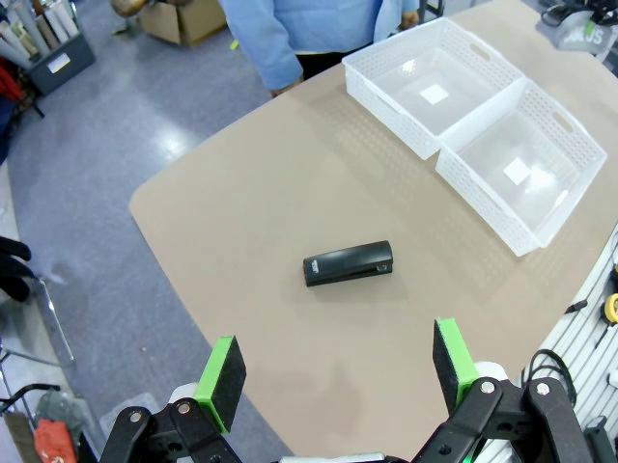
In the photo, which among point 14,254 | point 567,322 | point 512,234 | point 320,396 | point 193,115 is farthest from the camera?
point 193,115

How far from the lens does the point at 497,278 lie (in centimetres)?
46.5

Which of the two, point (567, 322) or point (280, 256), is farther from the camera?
point (567, 322)

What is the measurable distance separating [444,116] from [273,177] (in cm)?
32.7

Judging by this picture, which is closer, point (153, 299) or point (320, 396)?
point (320, 396)

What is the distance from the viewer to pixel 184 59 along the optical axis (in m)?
1.988

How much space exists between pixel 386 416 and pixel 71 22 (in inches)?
111.62

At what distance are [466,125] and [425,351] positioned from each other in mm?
346

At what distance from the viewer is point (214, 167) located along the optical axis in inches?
21.44

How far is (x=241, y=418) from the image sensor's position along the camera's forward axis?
118.6 cm

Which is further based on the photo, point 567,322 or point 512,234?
point 567,322

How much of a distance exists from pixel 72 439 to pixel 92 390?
0.930 ft

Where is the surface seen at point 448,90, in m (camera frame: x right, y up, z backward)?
(0.266, 0.284, -0.600)

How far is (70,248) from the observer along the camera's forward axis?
4.925 ft

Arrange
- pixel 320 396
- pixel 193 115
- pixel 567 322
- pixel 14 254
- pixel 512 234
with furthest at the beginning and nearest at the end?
pixel 193 115, pixel 14 254, pixel 567 322, pixel 512 234, pixel 320 396

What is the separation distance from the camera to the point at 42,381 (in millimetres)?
1218

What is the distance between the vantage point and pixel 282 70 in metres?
0.655

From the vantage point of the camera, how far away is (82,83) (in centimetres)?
200.4

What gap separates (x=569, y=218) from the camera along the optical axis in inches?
19.56

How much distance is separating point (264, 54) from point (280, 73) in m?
0.057

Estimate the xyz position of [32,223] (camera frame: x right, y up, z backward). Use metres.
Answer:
(-1.612, 0.080, -1.570)

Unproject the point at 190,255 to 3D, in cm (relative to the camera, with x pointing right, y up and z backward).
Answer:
(-17.5, -2.6, -49.0)

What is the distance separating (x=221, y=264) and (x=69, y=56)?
2.576m
